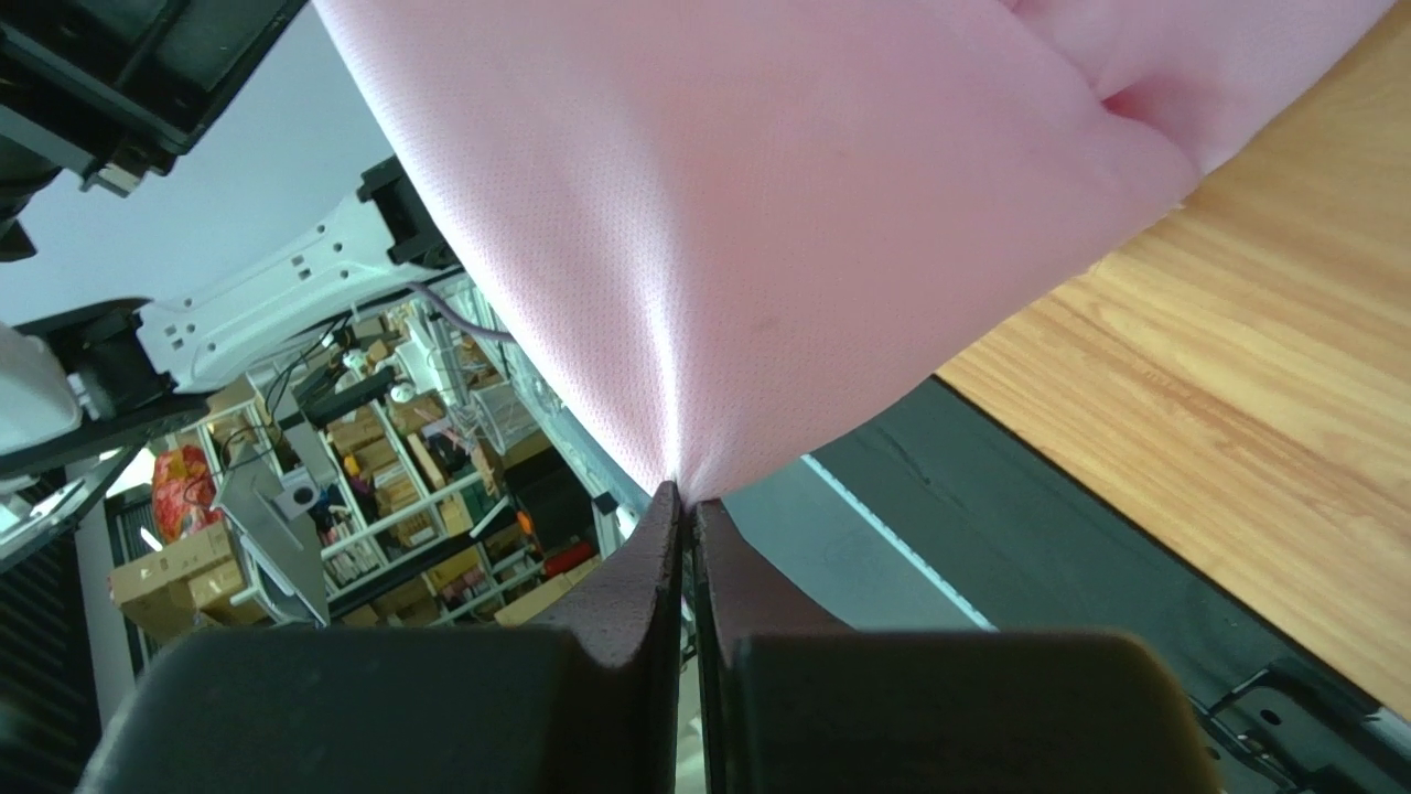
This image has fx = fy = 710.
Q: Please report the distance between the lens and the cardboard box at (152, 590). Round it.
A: Approx. 3.69 metres.
